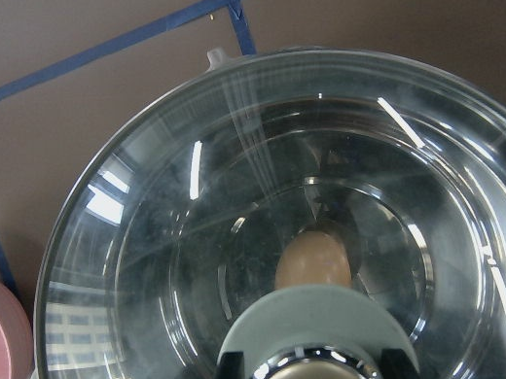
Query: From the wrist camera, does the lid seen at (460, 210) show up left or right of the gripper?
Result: Right.
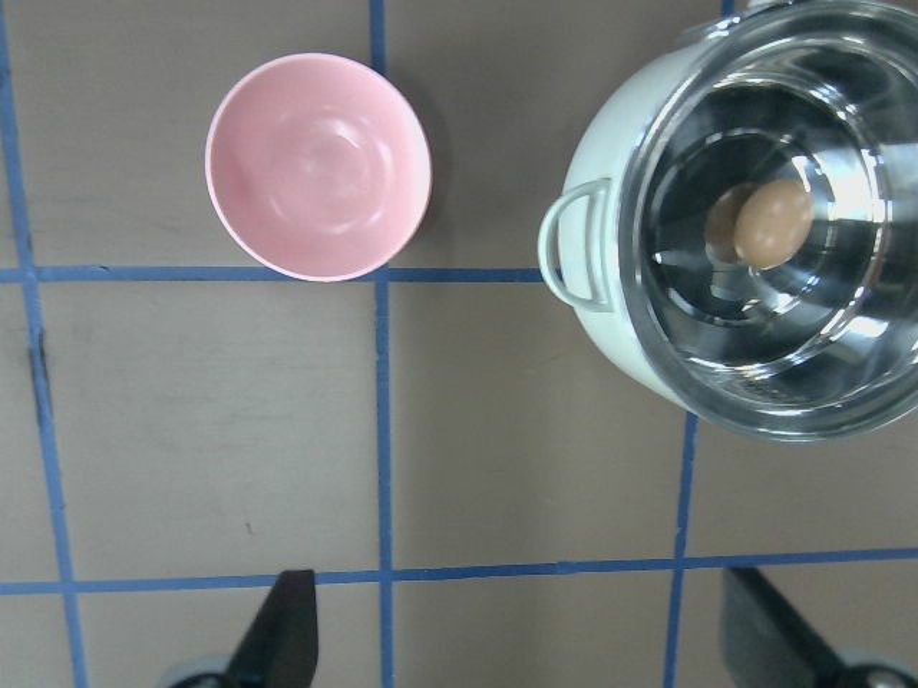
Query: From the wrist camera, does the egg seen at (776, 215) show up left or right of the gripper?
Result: Right.
